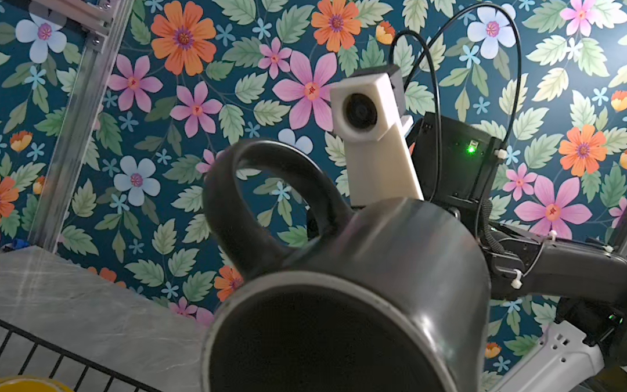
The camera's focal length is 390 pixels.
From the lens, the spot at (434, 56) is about 706 millimetres away.
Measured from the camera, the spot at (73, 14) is 695 millimetres away.
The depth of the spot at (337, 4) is 727 millimetres.
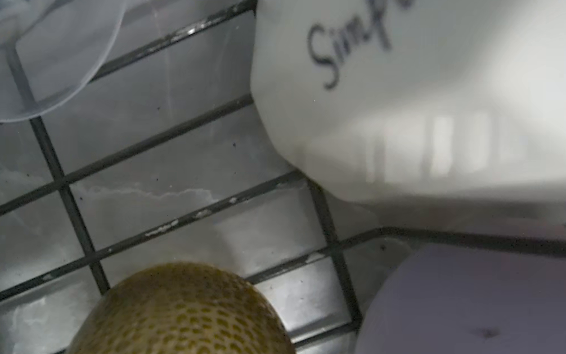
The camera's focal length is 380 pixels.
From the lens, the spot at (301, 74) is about 81 millimetres away.
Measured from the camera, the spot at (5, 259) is 124 millimetres away.
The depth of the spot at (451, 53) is 48 millimetres.
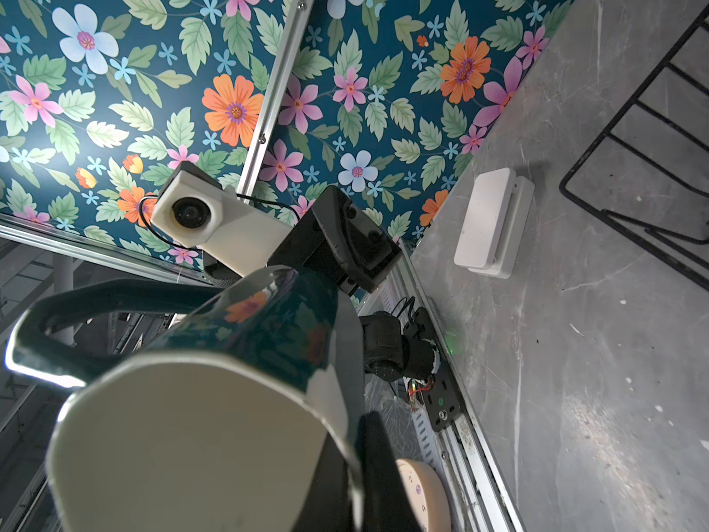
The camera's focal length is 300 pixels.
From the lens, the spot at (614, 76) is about 368 millimetres away.
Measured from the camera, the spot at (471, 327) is 472 millimetres away.
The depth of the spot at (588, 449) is 297 millimetres.
